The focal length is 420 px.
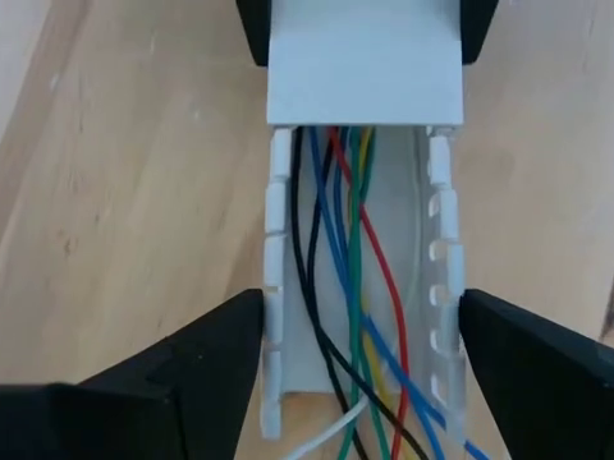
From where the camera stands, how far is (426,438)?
144 mm

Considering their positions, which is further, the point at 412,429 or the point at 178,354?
the point at 412,429

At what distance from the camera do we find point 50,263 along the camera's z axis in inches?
6.01

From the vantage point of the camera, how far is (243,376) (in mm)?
85

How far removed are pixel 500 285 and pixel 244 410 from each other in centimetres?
11.1

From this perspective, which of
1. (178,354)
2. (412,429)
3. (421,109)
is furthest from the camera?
(412,429)

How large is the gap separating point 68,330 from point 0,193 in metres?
0.06

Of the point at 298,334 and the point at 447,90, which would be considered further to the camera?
the point at 298,334

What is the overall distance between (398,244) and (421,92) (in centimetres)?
5.8

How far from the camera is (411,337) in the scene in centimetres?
14.7

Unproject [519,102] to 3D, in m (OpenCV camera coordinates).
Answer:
(0.086, -0.051, 0.165)

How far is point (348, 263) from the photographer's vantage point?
0.15 m

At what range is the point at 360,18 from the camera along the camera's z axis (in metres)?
0.11

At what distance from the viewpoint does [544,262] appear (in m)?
0.16

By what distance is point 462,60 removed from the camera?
120mm

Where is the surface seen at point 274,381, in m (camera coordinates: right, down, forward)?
(-0.008, 0.039, 0.107)

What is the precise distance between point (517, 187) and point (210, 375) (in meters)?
0.14

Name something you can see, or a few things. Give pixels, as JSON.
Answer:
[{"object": "cables", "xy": [339, 243]}]
